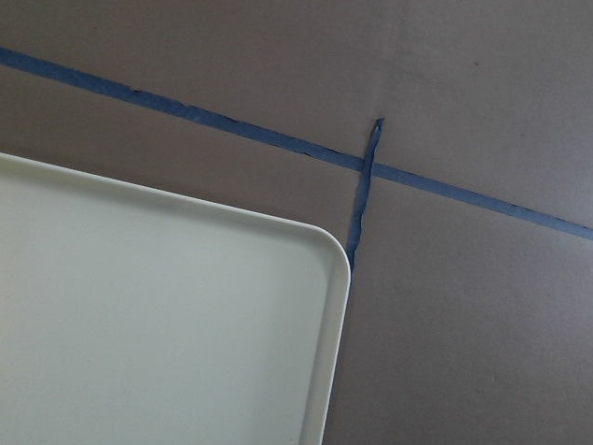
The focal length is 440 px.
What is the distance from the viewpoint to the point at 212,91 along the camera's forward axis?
0.938 feet

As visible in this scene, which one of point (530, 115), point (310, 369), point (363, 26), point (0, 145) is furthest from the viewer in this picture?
point (530, 115)

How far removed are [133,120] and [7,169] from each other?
74 mm

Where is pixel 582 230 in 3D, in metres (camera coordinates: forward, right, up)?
(0.381, 0.252, -0.007)

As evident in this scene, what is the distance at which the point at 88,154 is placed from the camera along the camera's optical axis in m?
0.26

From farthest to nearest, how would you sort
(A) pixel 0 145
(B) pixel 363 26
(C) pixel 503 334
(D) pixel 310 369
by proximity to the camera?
(C) pixel 503 334 > (B) pixel 363 26 > (D) pixel 310 369 > (A) pixel 0 145

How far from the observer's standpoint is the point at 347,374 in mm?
302

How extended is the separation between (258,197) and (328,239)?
0.06 metres

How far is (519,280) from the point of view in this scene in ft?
1.17

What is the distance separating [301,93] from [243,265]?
127 mm

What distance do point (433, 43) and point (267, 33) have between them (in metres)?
0.14

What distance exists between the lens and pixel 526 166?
0.36 m

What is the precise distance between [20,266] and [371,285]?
0.22m

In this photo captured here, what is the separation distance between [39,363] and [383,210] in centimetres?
23.9

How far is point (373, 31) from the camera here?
12.87 inches

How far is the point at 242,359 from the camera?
279mm

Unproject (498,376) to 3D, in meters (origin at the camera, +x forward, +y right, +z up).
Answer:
(0.343, 0.159, -0.122)

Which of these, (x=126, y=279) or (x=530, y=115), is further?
(x=530, y=115)

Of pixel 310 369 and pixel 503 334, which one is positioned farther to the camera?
pixel 503 334

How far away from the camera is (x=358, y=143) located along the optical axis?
0.32m

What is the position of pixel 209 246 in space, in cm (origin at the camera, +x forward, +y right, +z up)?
(27.7, -5.6, -1.5)

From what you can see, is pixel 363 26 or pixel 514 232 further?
pixel 514 232

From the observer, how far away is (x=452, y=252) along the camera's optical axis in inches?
13.26
